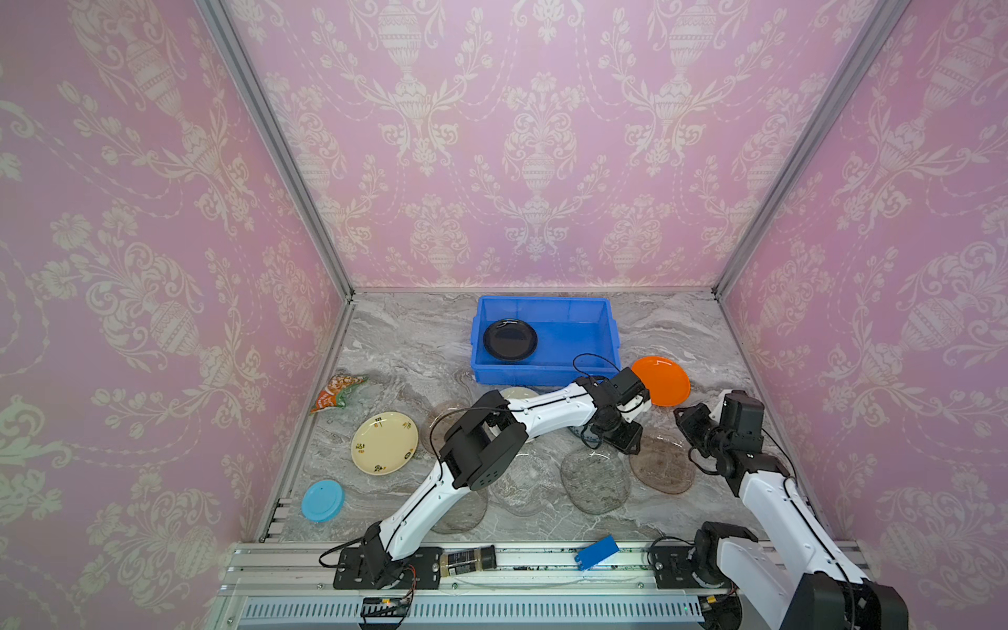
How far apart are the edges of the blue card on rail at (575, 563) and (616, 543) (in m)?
0.09
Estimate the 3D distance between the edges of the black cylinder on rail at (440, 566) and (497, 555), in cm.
10.7
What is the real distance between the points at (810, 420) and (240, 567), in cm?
127.2
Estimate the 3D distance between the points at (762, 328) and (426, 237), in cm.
98.0
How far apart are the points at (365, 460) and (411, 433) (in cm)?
11.2
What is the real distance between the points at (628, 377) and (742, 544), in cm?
31.8
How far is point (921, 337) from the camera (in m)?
0.66
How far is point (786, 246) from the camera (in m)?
0.98
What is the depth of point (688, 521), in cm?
81.1
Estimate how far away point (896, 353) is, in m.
0.71
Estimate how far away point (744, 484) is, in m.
0.59
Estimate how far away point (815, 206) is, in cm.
89.7
